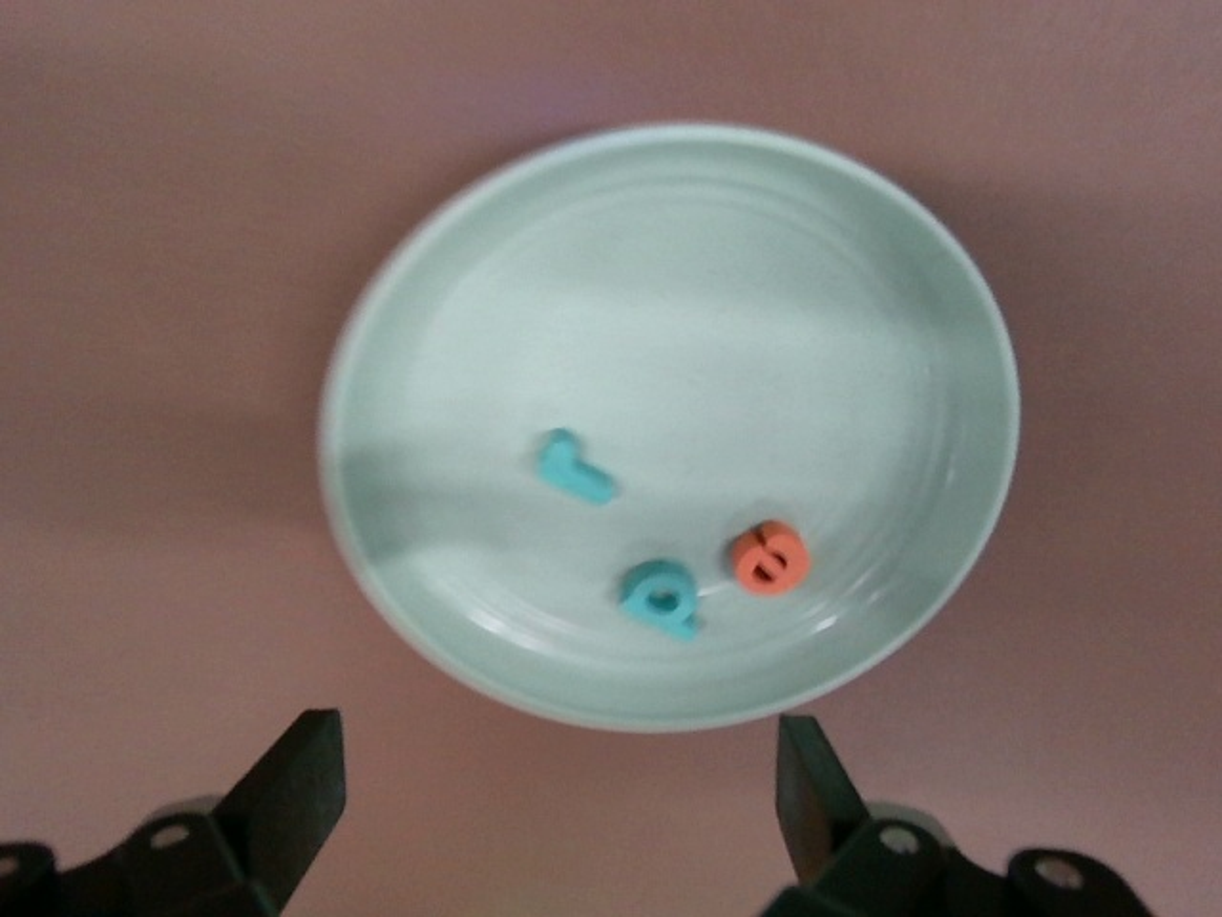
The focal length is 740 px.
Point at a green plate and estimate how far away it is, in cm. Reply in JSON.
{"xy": [764, 287], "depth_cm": 20.5}
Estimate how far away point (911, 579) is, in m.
0.244
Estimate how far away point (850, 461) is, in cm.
23.4
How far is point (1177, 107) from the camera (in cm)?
19.1
